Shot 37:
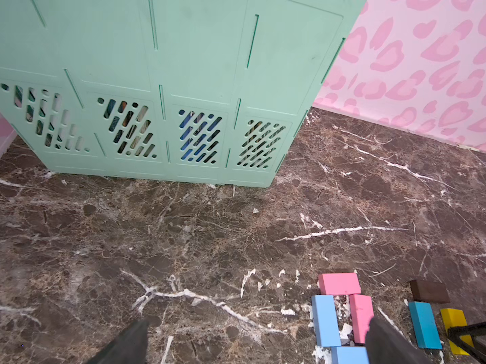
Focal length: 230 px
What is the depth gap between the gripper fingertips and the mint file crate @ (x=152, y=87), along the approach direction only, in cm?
19.1 cm or so.
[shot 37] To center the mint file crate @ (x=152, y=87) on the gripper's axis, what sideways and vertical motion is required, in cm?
The offset is 10.7 cm to the left and 8.1 cm up.
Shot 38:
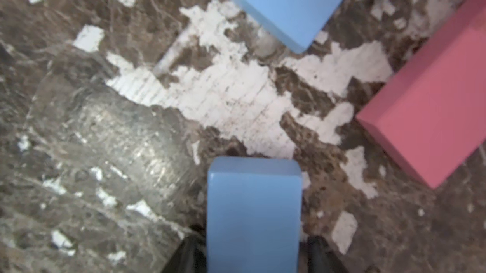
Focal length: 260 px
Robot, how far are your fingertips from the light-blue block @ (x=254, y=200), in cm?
Approximately 2.8 cm.
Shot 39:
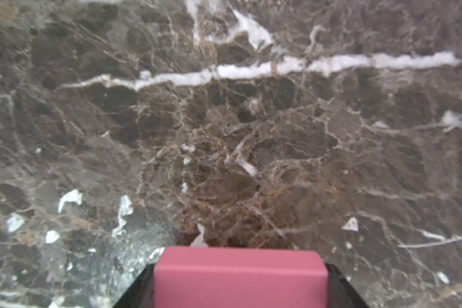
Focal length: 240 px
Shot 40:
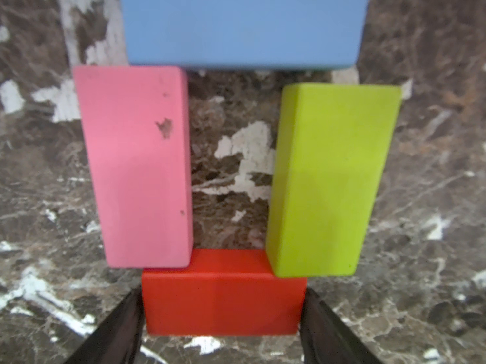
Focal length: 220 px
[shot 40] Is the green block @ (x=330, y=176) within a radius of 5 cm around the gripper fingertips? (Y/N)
N
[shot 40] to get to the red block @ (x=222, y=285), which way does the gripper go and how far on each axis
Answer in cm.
Approximately 0.0 cm to the right, 1.8 cm up and 0.6 cm back.
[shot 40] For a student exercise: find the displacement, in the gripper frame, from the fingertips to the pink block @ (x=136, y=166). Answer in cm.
Roughly 2.6 cm to the left, 6.1 cm up and 0.3 cm back.
